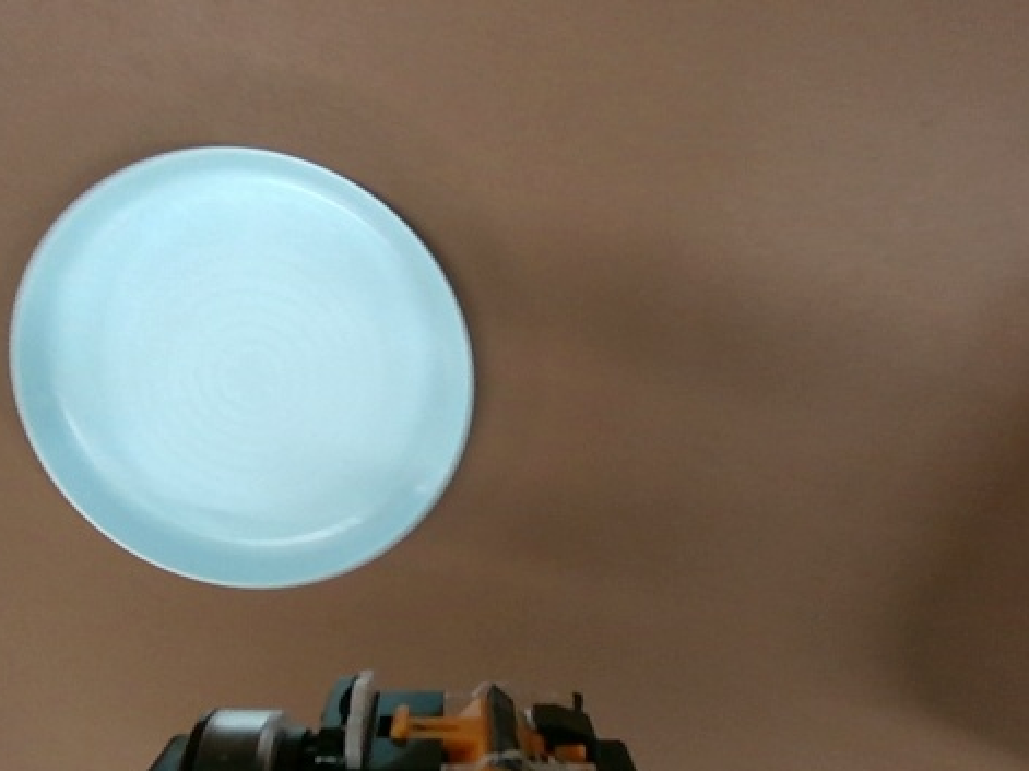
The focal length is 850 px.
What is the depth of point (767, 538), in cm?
40.9
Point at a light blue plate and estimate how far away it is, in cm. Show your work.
Location: (241, 357)
Endpoints: (12, 368), (470, 368)
Size in the image = 470 - 12 = 458 px
True size ≈ 18.7 cm
Depth = focal length × true size / size in the image = 850 × 18.7 / 458 = 34.7 cm
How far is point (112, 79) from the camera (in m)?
0.320
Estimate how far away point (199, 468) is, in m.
0.376
